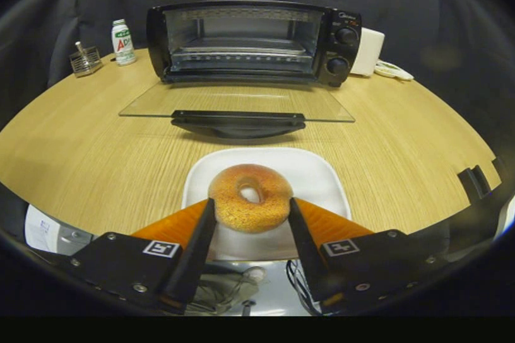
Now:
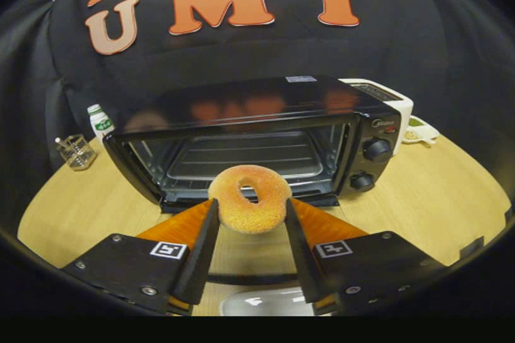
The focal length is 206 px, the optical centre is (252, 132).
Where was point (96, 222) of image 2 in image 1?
[95, 101]
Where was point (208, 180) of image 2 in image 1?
[216, 49]
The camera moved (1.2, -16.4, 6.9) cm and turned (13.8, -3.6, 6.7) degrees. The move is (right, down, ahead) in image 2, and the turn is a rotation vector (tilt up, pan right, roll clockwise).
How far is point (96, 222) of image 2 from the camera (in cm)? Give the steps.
Match in image 1: (95, 101)
Lens distortion: too large to triangulate
Depth ≈ 28.7 cm
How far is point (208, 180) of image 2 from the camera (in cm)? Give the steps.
Match in image 1: (216, 49)
Lens distortion: too large to triangulate
Depth ≈ 30.7 cm
